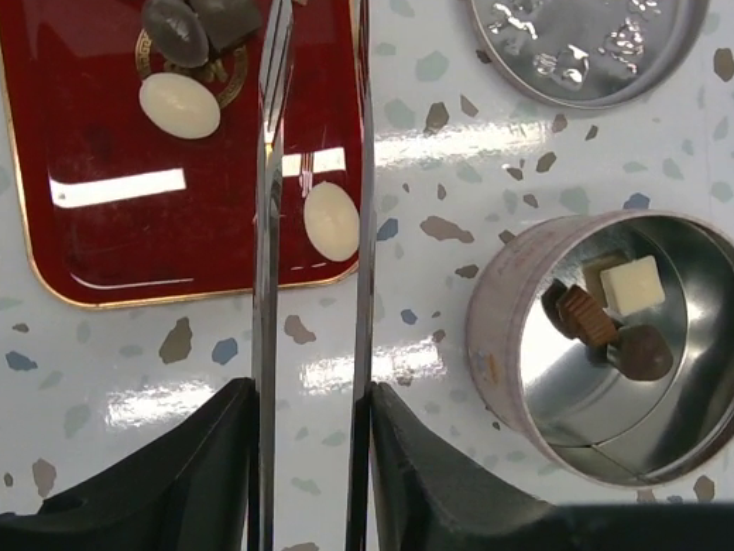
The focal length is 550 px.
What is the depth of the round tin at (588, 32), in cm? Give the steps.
Physical span ≈ 12.4 cm
Edges: (480, 32), (698, 32)
Span in the image = 698 − 480 = 218 px
Distance from the camera = focal length × physical span / span in the image = 550 × 12.4 / 218 = 31.3 cm
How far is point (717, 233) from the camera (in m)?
0.254
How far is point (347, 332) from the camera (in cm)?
30.3
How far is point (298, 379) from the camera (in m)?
0.302
